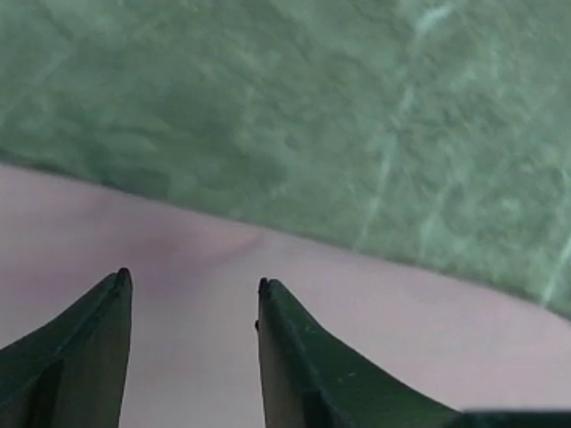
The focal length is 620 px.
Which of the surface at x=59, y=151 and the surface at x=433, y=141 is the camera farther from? I'd go with the surface at x=433, y=141.
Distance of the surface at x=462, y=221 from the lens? Close to 290 millimetres.
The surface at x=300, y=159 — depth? It's roughly 243 millimetres from the lens.
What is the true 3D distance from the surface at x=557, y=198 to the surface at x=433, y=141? About 84 millimetres, straight-line.
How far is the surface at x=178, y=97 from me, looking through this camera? That's 215 millimetres.
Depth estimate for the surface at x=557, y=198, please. Maybe 314 millimetres.
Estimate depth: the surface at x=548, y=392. Somewhere near 348 millimetres.
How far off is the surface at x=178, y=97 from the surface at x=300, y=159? roughly 55 millimetres
